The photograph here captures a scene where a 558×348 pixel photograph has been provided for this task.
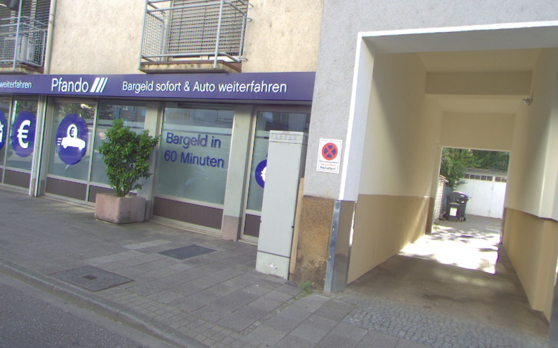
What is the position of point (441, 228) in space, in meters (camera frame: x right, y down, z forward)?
(6.79, 2.22, 16.57)

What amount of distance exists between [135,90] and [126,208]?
2.26 meters

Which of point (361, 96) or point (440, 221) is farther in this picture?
point (440, 221)

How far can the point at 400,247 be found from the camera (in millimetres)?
8786

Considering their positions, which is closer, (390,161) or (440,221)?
(390,161)

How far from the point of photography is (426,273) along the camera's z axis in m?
6.79

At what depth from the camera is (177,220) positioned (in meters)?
7.91

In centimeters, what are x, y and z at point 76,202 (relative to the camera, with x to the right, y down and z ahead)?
(-477, 66, 927)

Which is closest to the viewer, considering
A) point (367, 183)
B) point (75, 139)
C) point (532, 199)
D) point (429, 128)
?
point (367, 183)

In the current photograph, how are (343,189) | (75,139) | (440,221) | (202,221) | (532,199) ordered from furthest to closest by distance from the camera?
(440,221) > (75,139) > (202,221) > (532,199) > (343,189)

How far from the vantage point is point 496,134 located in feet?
43.3

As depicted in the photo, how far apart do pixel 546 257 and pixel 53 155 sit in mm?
10584

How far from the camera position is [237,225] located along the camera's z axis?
718 centimetres

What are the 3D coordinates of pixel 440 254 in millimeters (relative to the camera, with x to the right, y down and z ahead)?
(3716, 1787, 9098)

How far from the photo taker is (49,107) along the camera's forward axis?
9.87m

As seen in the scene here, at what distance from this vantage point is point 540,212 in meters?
5.28

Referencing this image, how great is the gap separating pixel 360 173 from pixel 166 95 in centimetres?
421

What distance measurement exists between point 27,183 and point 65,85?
3166 millimetres

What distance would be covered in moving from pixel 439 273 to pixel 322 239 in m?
3.23

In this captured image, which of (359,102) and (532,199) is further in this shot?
(532,199)

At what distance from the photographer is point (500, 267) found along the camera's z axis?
8.36 meters

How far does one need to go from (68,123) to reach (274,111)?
5.67 metres

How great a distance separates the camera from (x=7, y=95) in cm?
1033
